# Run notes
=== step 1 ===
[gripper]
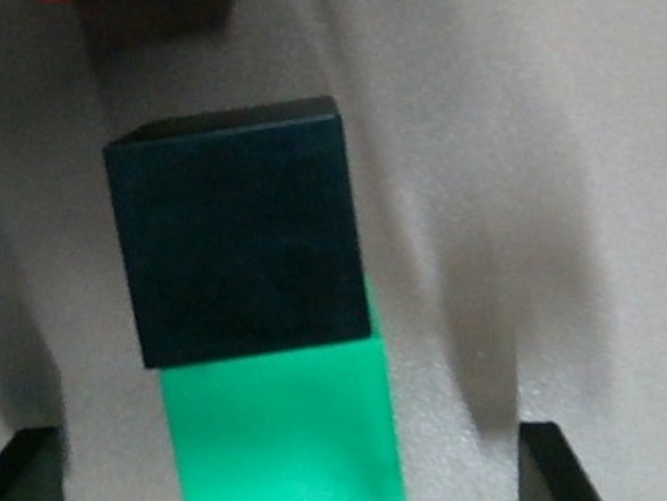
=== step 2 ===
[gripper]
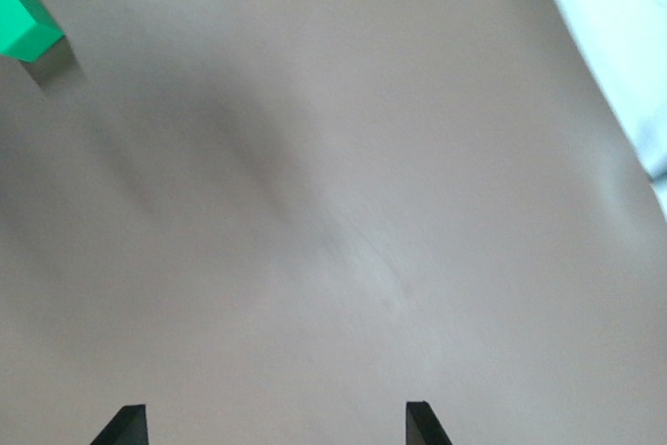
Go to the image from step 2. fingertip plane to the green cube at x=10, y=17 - 14.5 cm
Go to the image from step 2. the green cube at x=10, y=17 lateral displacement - Left: 18.0 cm
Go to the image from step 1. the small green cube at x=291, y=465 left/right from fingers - Right: 0.3 cm
